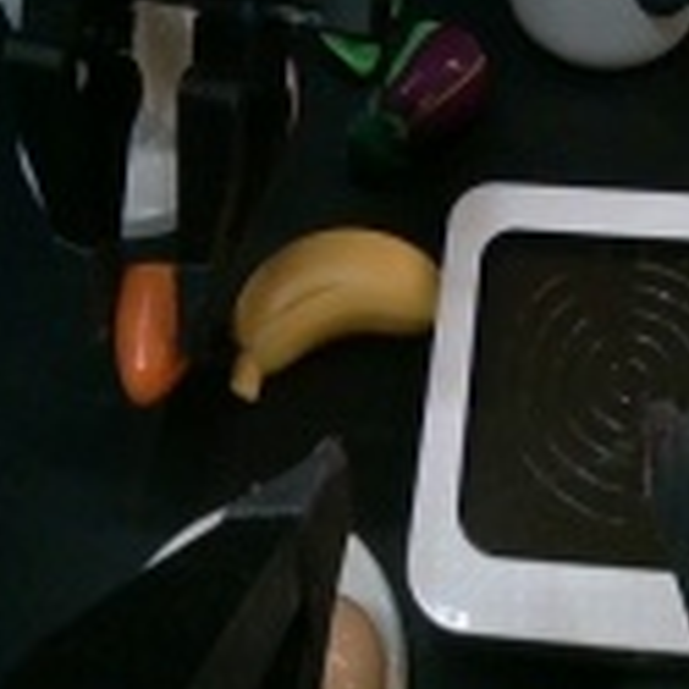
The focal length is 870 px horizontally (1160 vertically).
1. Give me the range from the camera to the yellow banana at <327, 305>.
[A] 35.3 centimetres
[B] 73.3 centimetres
A
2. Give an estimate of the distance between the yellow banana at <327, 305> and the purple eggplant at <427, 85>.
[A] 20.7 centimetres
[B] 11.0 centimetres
B
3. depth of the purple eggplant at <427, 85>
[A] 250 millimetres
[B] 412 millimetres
B
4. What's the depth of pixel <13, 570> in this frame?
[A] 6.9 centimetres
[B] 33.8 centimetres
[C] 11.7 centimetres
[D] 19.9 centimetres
B
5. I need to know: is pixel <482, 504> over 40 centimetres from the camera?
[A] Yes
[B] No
B
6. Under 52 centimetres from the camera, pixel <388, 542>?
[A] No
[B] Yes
B
